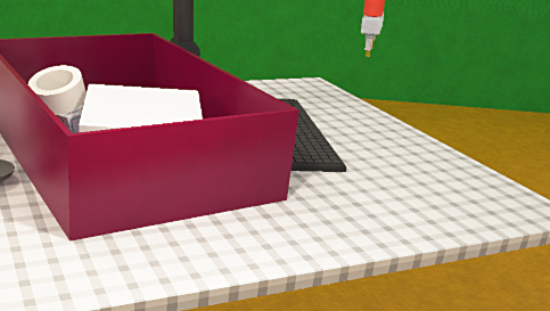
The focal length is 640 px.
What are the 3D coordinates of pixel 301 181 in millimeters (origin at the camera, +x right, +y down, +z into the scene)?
(50, 50, 1247)

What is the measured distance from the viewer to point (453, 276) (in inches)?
92.29

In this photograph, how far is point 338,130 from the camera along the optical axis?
1.548m

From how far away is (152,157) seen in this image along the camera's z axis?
3.182 feet

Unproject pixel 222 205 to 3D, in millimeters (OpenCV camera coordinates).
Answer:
(-88, 85, 1084)

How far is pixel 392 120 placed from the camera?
5.462 feet

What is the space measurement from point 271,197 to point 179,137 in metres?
0.233

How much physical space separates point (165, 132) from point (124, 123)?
0.156 metres

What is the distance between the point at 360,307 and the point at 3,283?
4.763ft

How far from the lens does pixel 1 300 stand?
0.789m

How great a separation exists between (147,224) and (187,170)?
109 mm

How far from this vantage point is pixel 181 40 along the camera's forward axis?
163.9 centimetres

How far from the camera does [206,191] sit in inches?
41.49

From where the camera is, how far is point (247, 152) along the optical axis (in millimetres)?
1071

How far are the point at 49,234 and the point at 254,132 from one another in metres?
0.365

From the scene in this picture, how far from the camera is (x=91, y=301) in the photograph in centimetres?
81.3

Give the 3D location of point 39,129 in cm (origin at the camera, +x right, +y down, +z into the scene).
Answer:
(-38.0, -4.3, 101.1)

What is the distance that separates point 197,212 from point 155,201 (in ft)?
0.280
